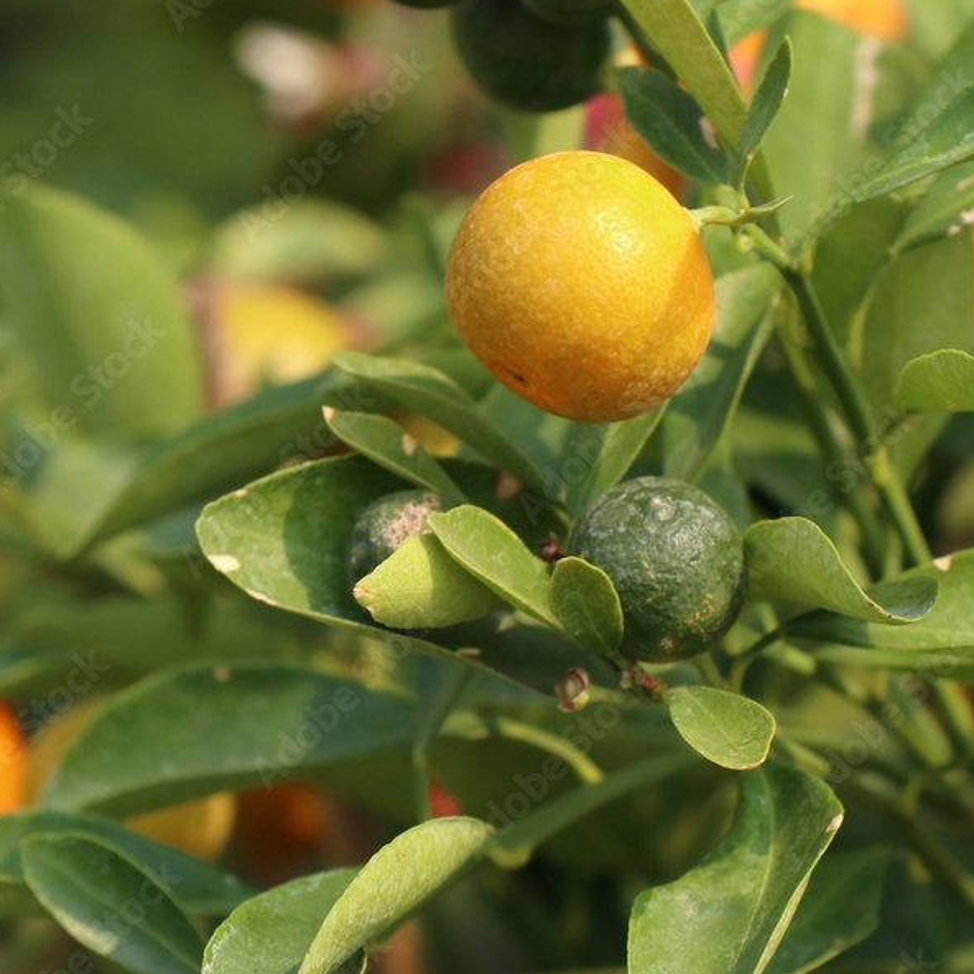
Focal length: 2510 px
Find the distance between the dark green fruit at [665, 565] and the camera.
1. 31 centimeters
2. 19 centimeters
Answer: 1.
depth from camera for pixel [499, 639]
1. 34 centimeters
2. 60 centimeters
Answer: 1.
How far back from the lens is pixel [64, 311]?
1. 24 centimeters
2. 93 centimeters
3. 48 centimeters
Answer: 3.
